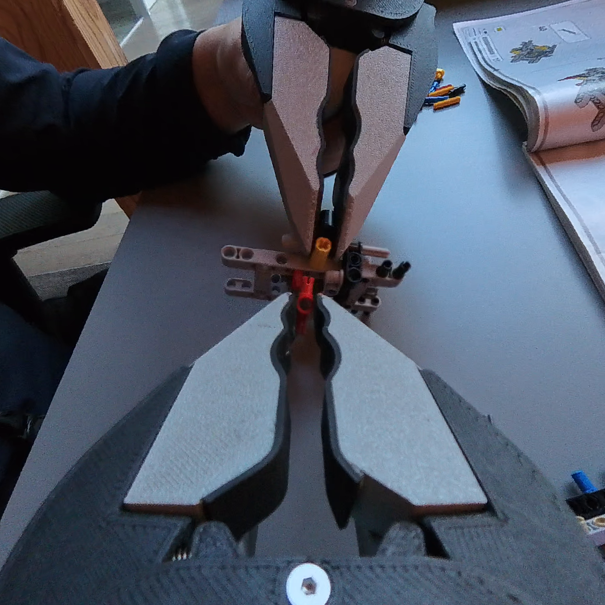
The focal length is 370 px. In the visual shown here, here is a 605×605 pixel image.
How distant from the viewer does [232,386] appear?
0.088 m

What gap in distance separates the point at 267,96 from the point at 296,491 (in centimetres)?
17.5

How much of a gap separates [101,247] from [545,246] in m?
1.708

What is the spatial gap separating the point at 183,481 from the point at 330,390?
0.039m

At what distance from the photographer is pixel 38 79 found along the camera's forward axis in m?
0.331

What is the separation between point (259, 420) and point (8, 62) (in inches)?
15.74

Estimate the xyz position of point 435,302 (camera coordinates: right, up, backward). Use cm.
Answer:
(7.9, -0.2, -21.8)

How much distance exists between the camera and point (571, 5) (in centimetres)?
41.5

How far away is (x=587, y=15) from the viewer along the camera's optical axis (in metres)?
0.390

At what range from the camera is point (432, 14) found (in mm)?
192

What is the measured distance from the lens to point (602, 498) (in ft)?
0.435

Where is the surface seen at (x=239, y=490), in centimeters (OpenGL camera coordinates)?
(-1.1, -3.4, -6.4)

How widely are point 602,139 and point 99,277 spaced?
50.3 cm

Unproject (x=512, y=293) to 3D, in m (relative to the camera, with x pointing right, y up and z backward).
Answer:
(0.120, 0.003, -0.210)

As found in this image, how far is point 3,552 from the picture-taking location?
7.03 inches

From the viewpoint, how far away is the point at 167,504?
0.061m

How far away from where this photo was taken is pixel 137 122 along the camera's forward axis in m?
0.314
